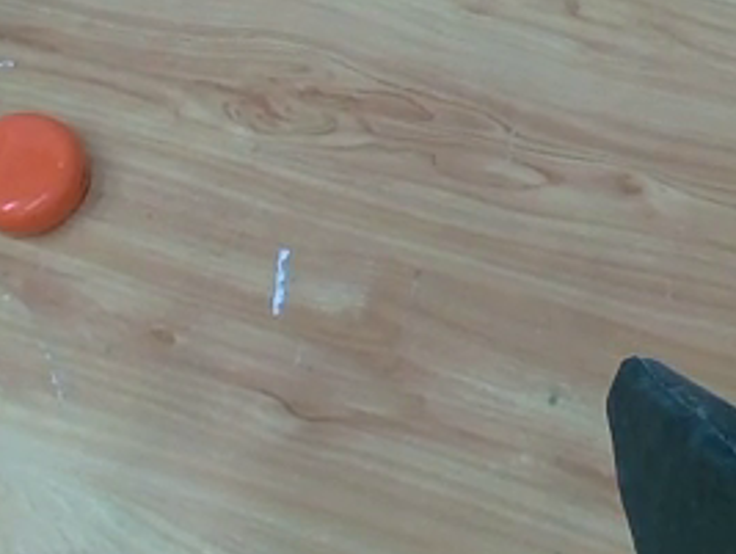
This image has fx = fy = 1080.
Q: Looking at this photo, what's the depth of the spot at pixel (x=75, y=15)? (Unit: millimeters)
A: 450
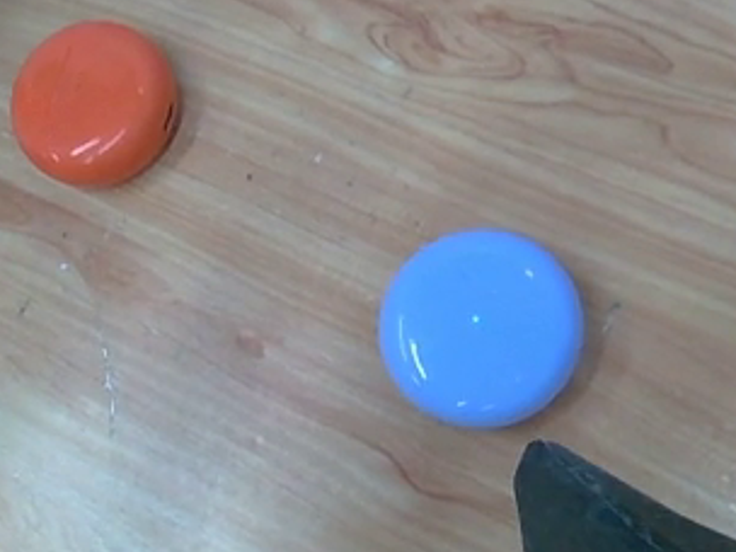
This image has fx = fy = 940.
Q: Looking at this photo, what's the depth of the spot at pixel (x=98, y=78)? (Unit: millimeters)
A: 264
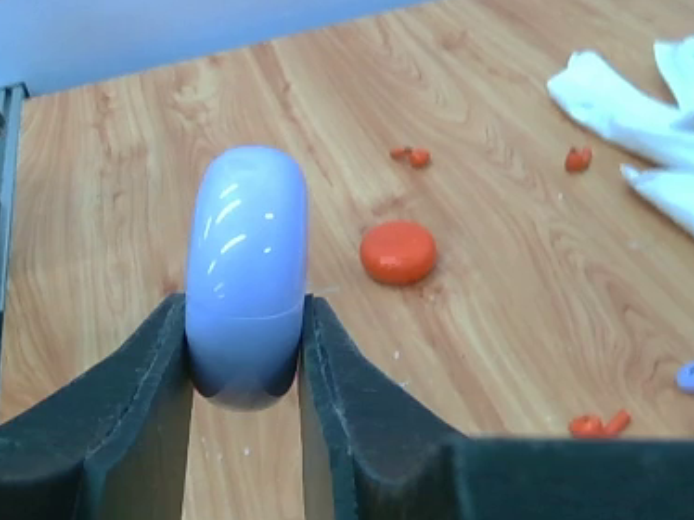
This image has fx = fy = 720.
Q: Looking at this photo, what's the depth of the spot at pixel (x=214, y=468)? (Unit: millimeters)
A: 379
